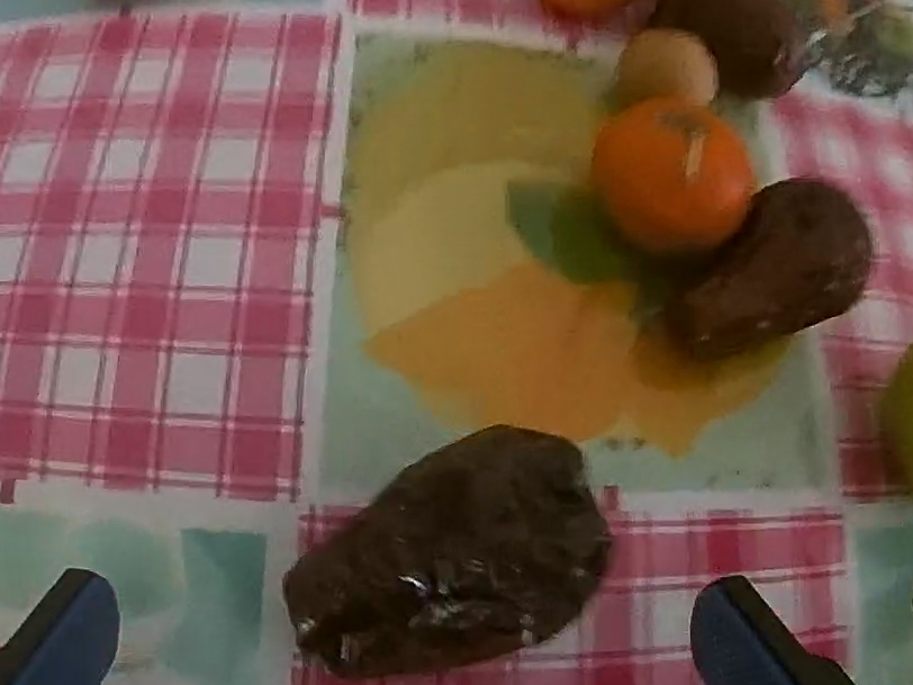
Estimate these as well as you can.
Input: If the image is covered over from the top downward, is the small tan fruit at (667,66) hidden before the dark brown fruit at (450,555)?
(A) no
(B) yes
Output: (B) yes
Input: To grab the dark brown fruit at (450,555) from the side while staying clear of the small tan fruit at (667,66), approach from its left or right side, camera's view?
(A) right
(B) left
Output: (B) left
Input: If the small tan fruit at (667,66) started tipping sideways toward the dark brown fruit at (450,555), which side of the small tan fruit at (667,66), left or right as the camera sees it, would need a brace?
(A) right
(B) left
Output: (B) left
